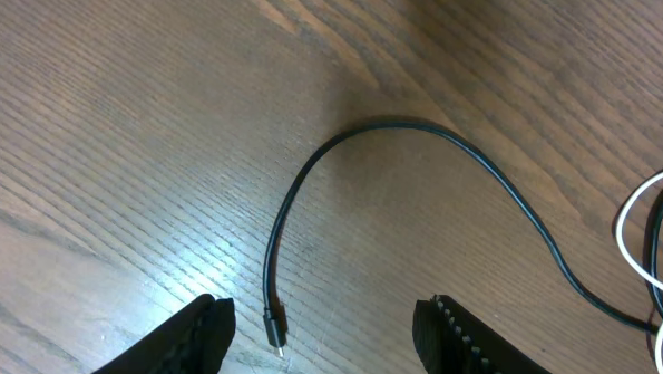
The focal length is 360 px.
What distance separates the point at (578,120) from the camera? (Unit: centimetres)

23.5 cm

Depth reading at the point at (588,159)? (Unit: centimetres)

23.8 cm

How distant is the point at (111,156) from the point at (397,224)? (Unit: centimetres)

18.1 cm

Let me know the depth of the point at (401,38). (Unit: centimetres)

22.4 cm

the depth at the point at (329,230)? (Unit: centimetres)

23.0 cm

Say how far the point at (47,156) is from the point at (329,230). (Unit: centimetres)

17.7 cm

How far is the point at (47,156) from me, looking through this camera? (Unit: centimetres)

21.4 cm

